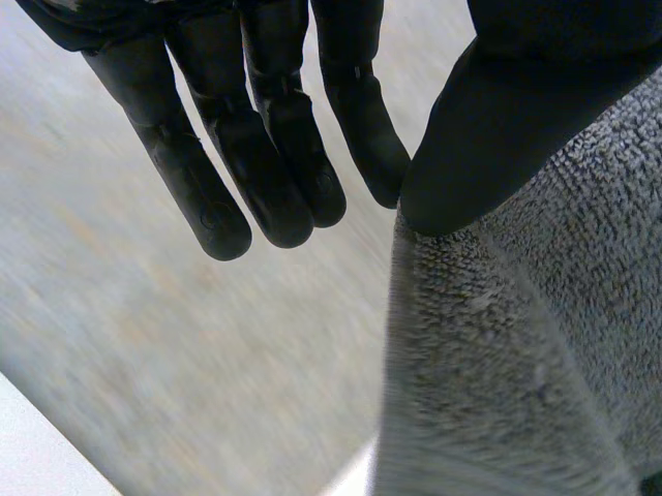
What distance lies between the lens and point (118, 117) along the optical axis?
2.194 feet

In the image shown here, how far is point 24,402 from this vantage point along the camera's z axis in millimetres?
610

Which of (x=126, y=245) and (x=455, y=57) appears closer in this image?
(x=126, y=245)

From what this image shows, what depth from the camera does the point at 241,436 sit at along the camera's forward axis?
66.3 centimetres

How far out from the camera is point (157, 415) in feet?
2.110

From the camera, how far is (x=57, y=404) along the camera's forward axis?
0.619 meters

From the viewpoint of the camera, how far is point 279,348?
0.686 m

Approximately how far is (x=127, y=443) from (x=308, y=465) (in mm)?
291

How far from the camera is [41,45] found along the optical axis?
0.655 metres

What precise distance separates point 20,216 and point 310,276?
0.469 m

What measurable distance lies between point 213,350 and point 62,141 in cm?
41.9

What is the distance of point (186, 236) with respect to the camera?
0.674 metres

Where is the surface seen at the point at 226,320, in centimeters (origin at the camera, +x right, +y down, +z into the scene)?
(-17.6, 11.5, 67.4)

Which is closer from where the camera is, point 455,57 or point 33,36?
point 33,36

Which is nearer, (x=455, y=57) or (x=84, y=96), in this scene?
(x=84, y=96)

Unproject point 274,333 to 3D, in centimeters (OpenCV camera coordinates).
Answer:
(-9.7, 13.8, 68.6)

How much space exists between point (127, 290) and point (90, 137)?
0.847ft

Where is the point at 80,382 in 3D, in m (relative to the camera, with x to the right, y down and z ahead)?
(-0.392, 0.205, 0.627)

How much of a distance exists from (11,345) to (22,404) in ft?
0.296

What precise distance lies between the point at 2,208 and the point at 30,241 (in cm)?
6.6

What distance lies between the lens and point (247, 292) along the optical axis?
0.684 m
